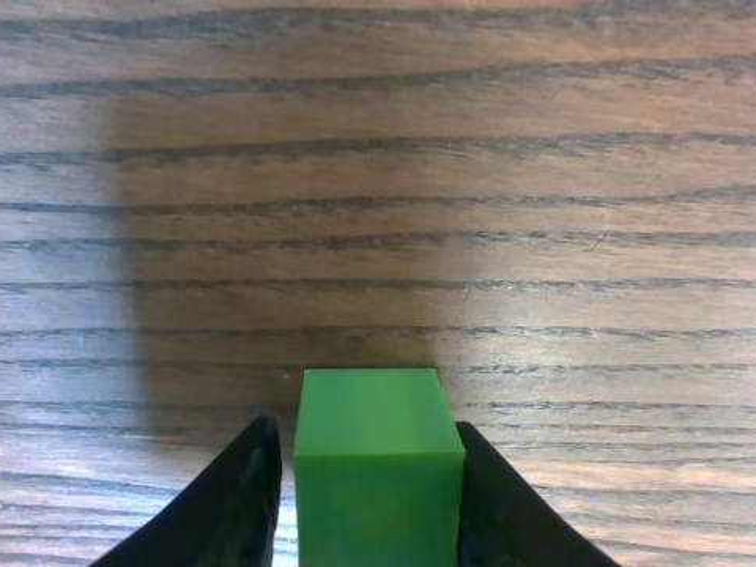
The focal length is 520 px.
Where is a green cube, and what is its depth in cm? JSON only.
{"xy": [378, 440], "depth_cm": 7.7}
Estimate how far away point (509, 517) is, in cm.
6.2
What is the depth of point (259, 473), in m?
0.075
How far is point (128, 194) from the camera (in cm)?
9.2
